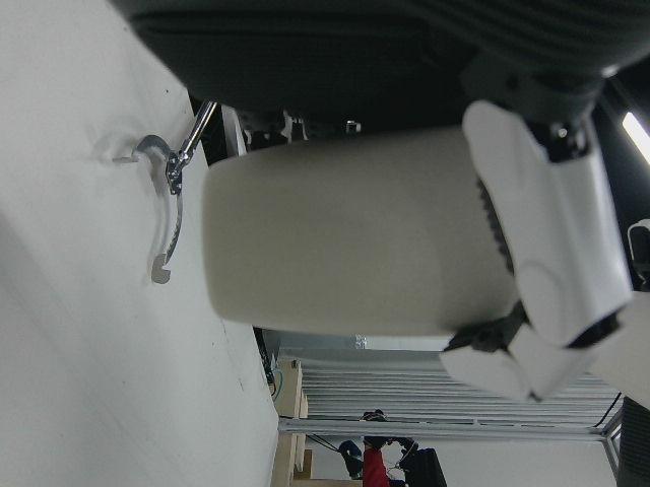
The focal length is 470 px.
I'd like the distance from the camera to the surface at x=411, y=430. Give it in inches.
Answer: 53.7 in
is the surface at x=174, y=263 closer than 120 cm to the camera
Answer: yes
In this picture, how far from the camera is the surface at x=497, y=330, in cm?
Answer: 10.7 cm
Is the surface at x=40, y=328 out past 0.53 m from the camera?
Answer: no
